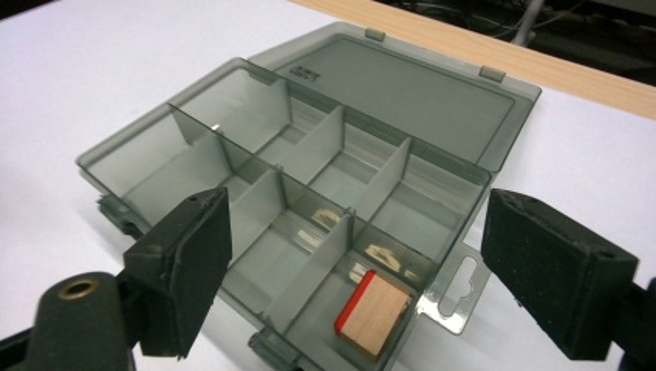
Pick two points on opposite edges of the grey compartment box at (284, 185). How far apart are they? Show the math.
Real size ≈ 20.6 cm
Endpoints: (120, 132), (464, 244)
Size in the image = sqrt((464 - 120)^2 + (244 - 132)^2) = 362 px
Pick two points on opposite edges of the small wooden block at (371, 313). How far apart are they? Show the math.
Real size ≈ 3.2 cm
Endpoints: (354, 342), (390, 285)
Size in the image = sqrt((390 - 354)^2 + (342 - 285)^2) = 67 px
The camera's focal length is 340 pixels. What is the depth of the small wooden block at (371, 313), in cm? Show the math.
Distance from the camera = focal length * real size / size in the image = 340 * 3.2 / 67 = 16.2 cm
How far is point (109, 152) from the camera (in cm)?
19.8
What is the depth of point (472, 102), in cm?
26.8
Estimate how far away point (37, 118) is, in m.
0.272
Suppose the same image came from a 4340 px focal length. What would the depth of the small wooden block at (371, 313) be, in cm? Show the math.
Distance from the camera = focal length * real size / size in the image = 4340 * 3.2 / 67 = 207.3 cm
